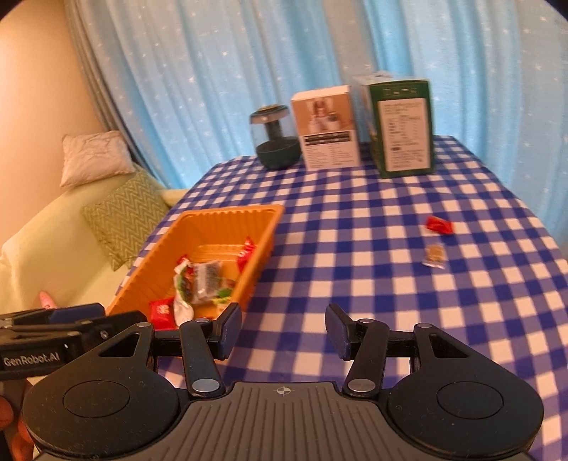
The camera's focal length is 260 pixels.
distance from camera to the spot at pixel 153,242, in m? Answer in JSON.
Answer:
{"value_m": 0.557}
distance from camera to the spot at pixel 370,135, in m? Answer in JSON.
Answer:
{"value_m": 0.529}
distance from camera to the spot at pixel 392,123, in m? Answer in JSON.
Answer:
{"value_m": 0.439}
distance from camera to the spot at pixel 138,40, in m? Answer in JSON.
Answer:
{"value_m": 0.840}
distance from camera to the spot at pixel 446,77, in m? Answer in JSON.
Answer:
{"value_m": 0.526}
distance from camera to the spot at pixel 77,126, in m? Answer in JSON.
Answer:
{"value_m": 1.154}
